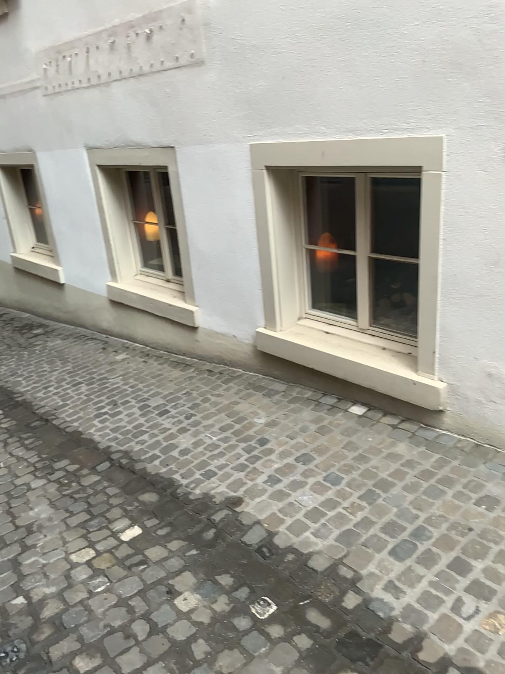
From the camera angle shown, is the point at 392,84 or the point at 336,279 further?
the point at 336,279

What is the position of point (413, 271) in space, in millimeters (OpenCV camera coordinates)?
(992, -358, 3451)

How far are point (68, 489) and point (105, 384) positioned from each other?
148 cm

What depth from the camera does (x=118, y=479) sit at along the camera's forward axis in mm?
2930

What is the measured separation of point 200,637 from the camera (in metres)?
1.90

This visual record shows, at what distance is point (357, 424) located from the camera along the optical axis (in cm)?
308

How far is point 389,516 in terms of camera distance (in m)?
2.36

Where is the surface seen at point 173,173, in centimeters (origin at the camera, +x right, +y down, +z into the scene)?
(-57, -114, 413)

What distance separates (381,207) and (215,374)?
164 centimetres

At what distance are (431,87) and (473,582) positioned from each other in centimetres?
197

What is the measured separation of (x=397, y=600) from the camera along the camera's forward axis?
1.97 metres

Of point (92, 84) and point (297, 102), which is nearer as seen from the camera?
point (297, 102)

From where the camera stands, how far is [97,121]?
4719 mm

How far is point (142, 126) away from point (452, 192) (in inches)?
102

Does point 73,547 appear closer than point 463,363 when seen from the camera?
Yes

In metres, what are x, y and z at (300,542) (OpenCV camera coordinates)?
(0.20, 0.87, 2.29)

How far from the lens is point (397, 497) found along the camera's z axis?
8.07 ft

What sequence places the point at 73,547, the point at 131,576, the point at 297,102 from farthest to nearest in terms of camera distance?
the point at 297,102 → the point at 73,547 → the point at 131,576

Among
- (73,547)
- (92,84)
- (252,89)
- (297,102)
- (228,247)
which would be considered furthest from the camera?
(92,84)

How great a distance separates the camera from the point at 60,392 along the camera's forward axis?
432 cm

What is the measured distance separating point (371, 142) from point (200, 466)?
1.83 m

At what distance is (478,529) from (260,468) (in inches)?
41.2

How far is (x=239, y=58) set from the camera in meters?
3.22
